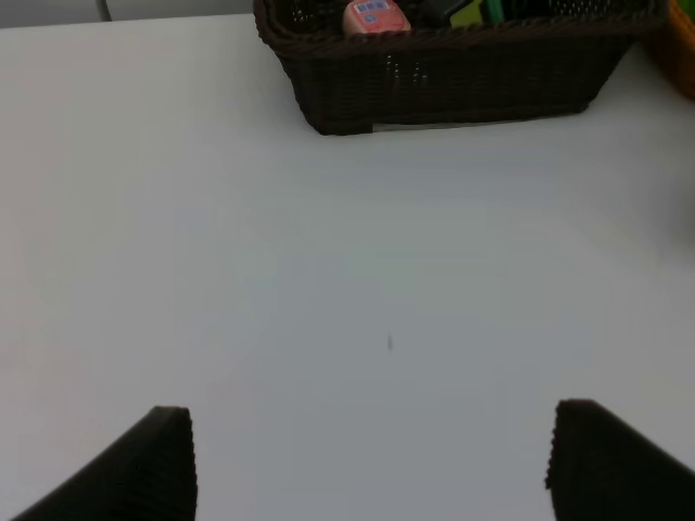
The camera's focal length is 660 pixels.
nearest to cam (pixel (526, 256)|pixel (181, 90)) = pixel (526, 256)
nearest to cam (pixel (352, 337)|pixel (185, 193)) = pixel (352, 337)
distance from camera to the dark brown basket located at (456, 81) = 0.509 meters
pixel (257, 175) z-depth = 0.522 meters
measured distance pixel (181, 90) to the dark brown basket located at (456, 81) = 0.240 meters
